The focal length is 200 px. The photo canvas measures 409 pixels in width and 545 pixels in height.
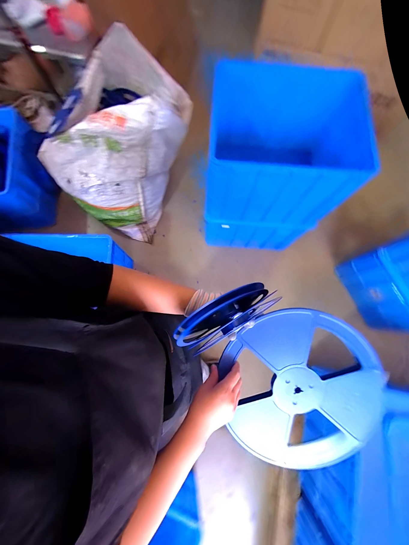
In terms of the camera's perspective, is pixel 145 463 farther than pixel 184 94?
No

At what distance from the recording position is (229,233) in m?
1.266

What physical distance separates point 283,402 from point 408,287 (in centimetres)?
99.1

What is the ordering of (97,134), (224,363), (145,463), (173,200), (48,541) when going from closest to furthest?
(48,541), (145,463), (224,363), (97,134), (173,200)

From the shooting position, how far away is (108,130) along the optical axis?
970mm

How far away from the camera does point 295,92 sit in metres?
0.848

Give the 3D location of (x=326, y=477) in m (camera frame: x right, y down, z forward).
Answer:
(0.516, 0.866, 0.854)

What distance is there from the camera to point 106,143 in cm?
102.1

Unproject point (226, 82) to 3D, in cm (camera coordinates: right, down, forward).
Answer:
(8.1, -71.0, 75.5)

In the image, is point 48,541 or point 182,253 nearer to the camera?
point 48,541

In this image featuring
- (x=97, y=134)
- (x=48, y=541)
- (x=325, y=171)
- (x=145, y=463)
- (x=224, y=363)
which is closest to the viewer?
(x=48, y=541)

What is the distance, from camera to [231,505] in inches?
41.56

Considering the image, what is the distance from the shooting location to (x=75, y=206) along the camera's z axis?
149.1 centimetres

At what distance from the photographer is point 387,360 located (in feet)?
4.228

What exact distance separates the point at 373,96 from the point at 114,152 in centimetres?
162.8

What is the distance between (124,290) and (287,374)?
0.363m

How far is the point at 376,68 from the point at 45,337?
1956mm

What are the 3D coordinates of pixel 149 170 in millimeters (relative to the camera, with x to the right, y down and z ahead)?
(-329, -609, 1204)

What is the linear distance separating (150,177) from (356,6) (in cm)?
133.0

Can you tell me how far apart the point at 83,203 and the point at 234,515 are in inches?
76.32

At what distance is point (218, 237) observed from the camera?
4.575ft

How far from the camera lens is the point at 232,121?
91.5 cm
